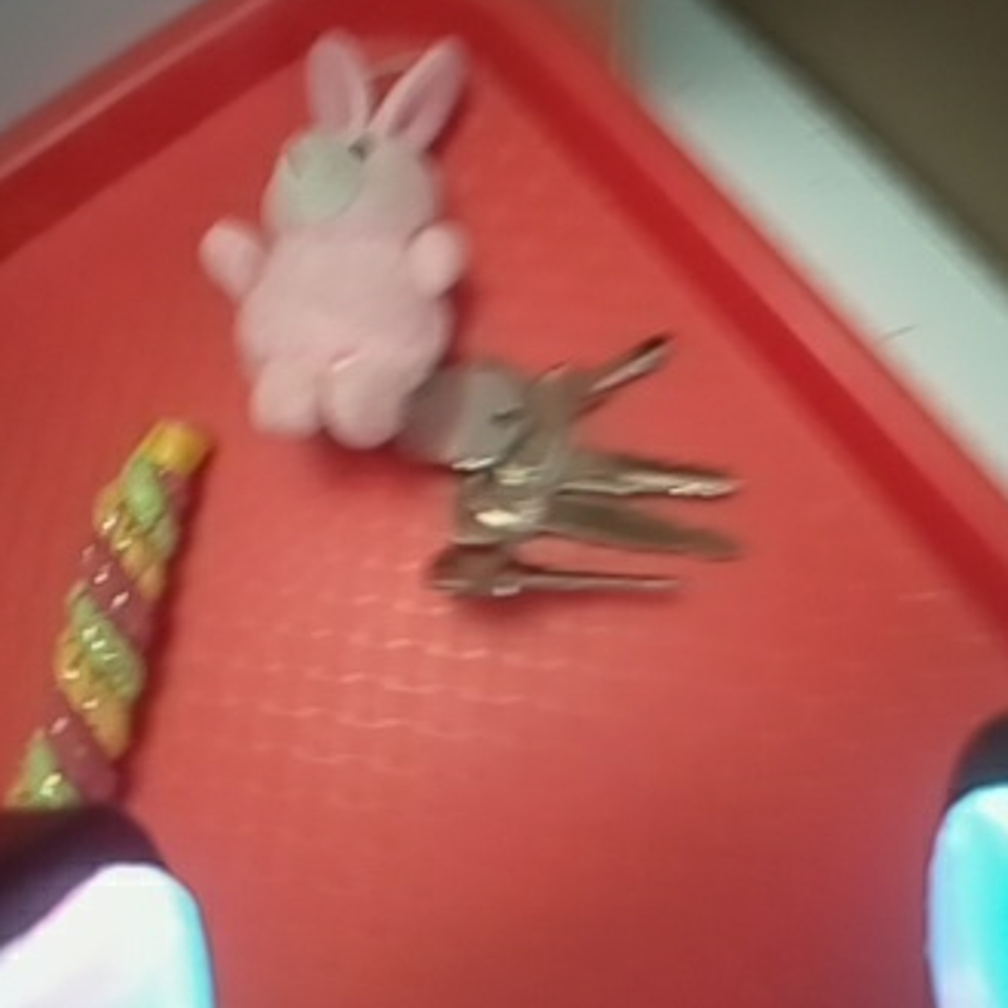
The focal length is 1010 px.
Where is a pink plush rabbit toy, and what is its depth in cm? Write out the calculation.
Position in the image: (355, 267)
Edge pixels: (209, 233), (465, 247)
Size in pixels = sqrt((465 - 209)^2 + (247 - 233)^2) = 256 px
Actual size ≈ 5.2 cm
Distance from the camera = focal length * actual size / size in pixels = 1010 * 5.2 / 256 = 20.5 cm
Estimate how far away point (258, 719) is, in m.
0.21
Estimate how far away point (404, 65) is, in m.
0.24
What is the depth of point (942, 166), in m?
0.23
